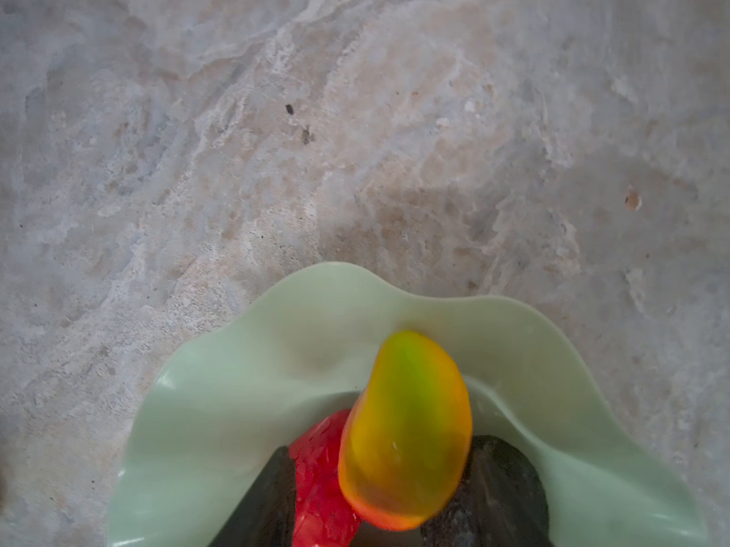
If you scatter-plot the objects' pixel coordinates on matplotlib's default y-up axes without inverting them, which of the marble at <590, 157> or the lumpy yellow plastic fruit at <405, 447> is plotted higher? the lumpy yellow plastic fruit
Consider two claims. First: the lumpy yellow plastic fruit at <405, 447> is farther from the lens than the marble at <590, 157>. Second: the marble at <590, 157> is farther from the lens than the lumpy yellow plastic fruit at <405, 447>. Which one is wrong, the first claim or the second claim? the first claim
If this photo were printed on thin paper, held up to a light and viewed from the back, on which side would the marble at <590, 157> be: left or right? left
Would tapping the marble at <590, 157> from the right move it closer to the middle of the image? yes
